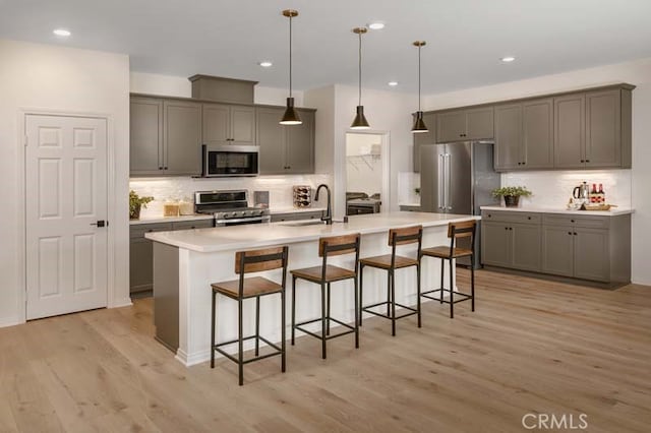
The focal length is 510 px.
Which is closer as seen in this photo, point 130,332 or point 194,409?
point 194,409

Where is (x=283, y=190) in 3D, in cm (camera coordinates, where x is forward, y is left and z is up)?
(777, 64, 39)

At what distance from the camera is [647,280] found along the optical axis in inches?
246

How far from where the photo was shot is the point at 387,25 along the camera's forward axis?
4641mm

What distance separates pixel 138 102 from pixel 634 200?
6.10 metres

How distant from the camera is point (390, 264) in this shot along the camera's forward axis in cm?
441

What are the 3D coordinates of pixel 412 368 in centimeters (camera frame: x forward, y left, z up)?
(363, -62, -108)

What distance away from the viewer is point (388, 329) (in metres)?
4.54

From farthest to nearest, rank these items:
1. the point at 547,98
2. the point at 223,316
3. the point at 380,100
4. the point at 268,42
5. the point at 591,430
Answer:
the point at 380,100
the point at 547,98
the point at 268,42
the point at 223,316
the point at 591,430

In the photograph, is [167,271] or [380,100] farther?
[380,100]

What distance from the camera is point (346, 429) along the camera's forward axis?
277 centimetres

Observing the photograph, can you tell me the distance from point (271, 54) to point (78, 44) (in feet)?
6.35

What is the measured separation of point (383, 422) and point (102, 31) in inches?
162

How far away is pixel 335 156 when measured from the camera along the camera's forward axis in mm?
7449

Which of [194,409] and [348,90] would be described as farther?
[348,90]

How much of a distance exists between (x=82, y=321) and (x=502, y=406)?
389 cm

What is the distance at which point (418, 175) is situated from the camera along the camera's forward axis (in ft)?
28.4

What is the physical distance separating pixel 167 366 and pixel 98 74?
3270 mm

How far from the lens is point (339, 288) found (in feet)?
15.2

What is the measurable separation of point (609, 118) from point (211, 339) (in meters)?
5.32

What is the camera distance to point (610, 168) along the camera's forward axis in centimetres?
620

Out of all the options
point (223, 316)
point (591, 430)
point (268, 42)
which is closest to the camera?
point (591, 430)

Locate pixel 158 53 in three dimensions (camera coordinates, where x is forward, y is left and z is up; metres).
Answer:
(5.53, 1.81, 1.76)
